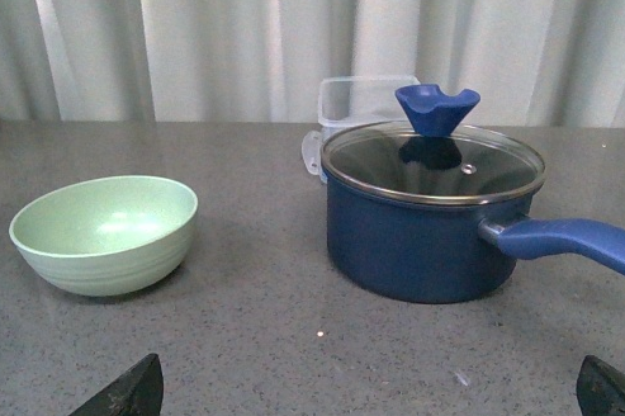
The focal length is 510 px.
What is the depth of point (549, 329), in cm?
35.3
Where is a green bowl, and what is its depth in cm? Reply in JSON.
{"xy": [99, 236], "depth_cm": 43.6}
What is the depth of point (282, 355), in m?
0.331
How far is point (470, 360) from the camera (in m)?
0.326
